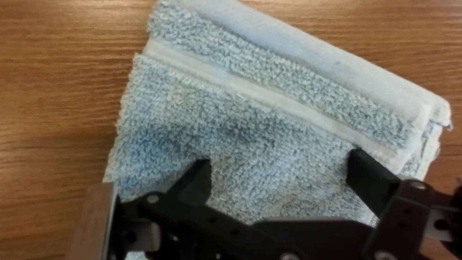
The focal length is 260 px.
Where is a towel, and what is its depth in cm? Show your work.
Pixel: (251, 98)
Edges: (126, 88), (435, 157)
Span in the image = √((435 − 126)² + (157 − 88)²) = 317 px
Actual span ≈ 18.2 cm
Distance = focal length × actual span ÷ span in the image = 260 × 18.2 ÷ 317 = 14.9 cm
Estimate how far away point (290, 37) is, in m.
0.136
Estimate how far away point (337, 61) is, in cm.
14.1
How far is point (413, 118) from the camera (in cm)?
14.8
